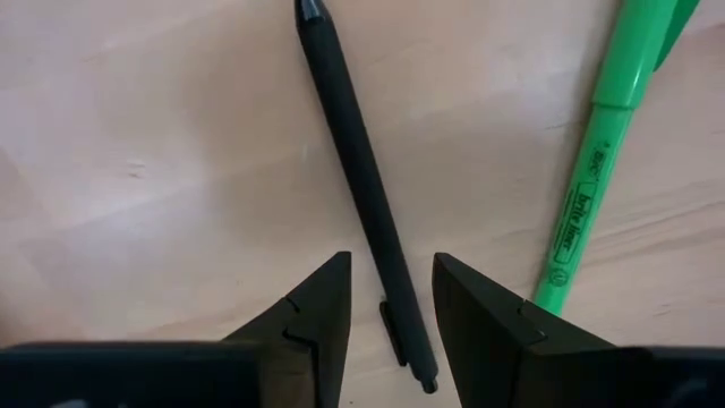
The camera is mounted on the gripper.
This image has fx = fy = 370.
shift to point the jaws at the black pen at [363, 186]:
11mm left, 23mm up.
the green pen at [599, 170] approach-axis distance ahead of gripper:
6mm.
jaw alignment to the green pen at [599, 170]:
57mm right, 30mm up.
forward gap from the jaw tips along the tool axis to the black pen at [363, 186]:
12mm.
